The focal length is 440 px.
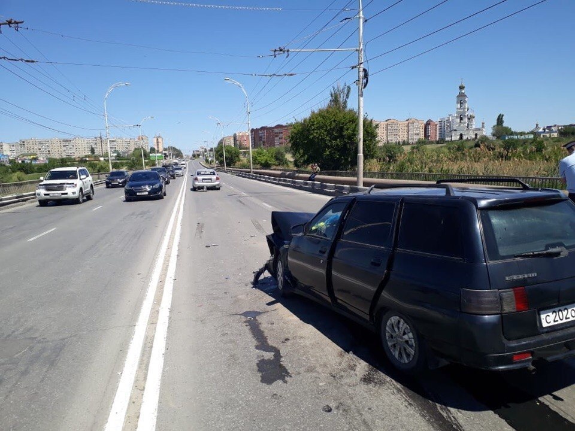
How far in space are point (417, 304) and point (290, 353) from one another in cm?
151

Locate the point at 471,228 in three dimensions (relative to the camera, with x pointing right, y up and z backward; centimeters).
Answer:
(136, -10, -328)

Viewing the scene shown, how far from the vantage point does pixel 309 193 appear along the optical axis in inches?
1155

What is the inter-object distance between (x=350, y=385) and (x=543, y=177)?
14.3 m

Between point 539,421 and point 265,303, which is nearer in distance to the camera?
point 539,421

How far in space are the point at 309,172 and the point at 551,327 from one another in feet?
125

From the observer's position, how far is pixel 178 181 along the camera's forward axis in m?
52.5

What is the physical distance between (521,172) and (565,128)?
3228cm

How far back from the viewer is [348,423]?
3.20m

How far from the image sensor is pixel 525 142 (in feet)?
113

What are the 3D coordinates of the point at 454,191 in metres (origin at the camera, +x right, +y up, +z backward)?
(1.46, 0.21, -3.89)

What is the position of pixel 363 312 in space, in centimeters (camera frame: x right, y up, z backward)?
(73, -92, -422)

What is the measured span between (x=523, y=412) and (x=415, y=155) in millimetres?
29985

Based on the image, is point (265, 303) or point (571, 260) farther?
point (265, 303)

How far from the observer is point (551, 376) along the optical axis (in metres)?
3.76

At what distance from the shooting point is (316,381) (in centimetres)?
385

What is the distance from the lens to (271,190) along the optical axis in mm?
33312

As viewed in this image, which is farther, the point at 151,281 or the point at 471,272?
the point at 151,281

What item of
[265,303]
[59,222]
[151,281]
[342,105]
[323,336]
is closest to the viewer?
[323,336]

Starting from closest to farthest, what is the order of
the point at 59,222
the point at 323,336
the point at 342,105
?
1. the point at 323,336
2. the point at 59,222
3. the point at 342,105

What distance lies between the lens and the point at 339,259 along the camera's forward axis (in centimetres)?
461

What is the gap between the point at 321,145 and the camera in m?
40.4

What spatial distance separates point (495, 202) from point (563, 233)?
68 centimetres
